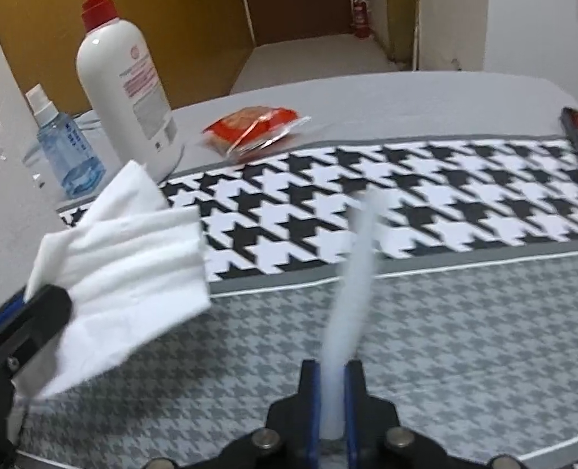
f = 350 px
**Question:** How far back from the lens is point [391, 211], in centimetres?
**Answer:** approx. 21 cm

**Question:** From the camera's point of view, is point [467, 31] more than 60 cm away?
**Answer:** yes

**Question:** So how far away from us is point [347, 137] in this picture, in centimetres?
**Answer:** approx. 27 cm

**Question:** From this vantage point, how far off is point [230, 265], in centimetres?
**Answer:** approx. 20 cm

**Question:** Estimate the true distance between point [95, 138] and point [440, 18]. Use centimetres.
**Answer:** approx. 152 cm

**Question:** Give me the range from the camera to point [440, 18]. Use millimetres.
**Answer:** approx. 1253 mm

